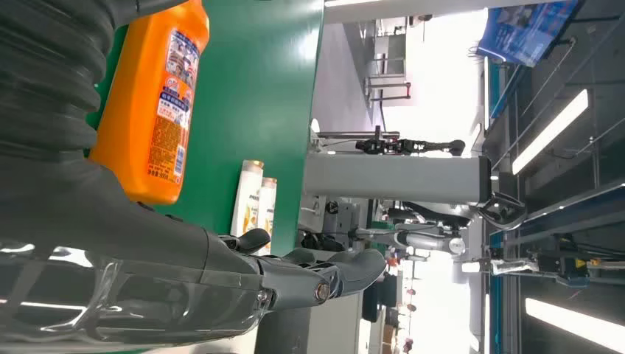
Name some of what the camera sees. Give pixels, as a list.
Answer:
- orange bottle (155, 104)

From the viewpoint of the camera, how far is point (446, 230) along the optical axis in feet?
5.591
